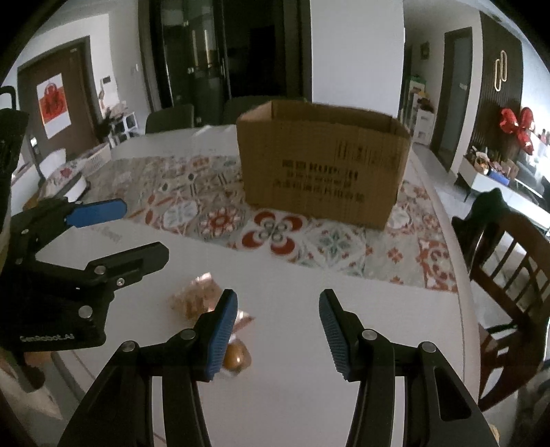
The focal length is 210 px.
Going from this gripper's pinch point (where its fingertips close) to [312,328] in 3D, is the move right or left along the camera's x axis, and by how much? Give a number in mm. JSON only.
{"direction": "right", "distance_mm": 35}

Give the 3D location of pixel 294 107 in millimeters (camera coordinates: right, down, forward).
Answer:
(29, -237, 337)

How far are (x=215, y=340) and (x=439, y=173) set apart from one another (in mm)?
2879

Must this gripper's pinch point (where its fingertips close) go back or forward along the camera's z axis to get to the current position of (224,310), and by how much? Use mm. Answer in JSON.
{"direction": "back", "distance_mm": 28}

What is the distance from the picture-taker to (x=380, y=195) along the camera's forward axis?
0.26 meters

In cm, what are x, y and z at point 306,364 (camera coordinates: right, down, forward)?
(2.7, 12.5, 18.0)

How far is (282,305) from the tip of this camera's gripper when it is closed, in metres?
0.11

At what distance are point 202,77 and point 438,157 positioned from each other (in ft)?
10.50

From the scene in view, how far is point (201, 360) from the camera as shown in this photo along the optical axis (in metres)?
0.07

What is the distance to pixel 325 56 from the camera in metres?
0.96

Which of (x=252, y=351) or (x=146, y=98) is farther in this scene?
(x=146, y=98)

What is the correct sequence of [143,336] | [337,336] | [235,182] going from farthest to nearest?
[235,182]
[143,336]
[337,336]

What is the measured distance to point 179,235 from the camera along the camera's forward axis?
317 mm

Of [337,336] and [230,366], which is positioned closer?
[337,336]

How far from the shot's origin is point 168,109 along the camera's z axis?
816 millimetres

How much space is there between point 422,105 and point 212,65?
3.22m

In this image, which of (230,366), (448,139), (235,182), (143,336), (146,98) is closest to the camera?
(230,366)

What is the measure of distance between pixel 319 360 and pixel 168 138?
93.7 cm

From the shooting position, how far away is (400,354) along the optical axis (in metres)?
0.06

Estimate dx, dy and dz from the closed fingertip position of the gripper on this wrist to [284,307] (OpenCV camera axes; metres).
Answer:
(0.006, 0.042, 0.098)

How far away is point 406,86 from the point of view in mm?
2504

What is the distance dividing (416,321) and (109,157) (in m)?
1.16

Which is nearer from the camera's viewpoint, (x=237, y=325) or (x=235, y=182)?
(x=237, y=325)

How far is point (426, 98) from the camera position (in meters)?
2.31

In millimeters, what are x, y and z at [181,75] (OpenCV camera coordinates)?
(-876, -1461, 1348)

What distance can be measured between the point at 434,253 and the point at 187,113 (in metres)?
1.04

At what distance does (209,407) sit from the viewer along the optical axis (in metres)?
0.15
